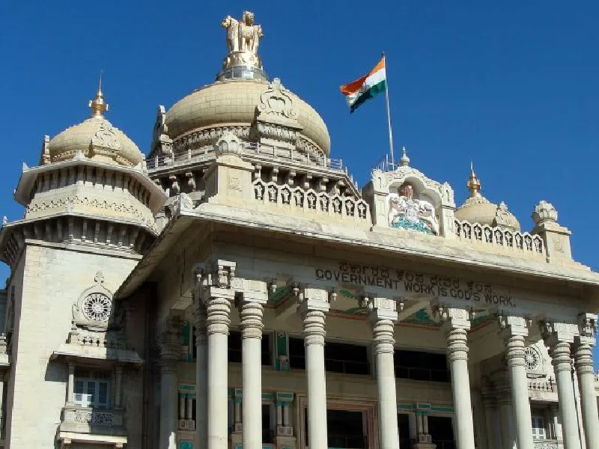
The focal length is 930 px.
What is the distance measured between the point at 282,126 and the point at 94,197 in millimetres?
12510

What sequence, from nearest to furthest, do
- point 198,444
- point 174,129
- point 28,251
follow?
point 198,444
point 28,251
point 174,129

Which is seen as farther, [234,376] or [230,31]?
[230,31]

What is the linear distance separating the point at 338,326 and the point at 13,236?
11.7 metres

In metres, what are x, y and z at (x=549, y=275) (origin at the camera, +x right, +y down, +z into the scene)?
(7.63, 1.54, 28.23)

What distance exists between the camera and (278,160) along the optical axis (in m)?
40.6

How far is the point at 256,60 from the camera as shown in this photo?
4962 cm

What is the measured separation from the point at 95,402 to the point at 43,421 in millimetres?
1651

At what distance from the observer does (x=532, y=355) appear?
35.7 meters

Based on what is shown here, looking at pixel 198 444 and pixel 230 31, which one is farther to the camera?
pixel 230 31

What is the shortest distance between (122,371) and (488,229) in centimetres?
1201

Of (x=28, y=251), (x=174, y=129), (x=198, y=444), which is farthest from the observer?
(x=174, y=129)

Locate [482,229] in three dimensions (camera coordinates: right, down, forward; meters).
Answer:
(5.68, 0.15, 28.73)

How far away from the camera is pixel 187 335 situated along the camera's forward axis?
2916cm

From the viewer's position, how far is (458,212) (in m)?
45.1

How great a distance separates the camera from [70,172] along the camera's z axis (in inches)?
1254

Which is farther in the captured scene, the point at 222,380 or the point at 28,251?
the point at 28,251

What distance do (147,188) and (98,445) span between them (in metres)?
9.93

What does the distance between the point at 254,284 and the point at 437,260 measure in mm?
5653

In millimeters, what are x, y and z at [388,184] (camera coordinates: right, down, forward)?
(2686, -1203, 27828)

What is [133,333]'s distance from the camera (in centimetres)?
2862

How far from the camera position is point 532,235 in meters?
29.5

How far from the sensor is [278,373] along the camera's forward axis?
97.4ft
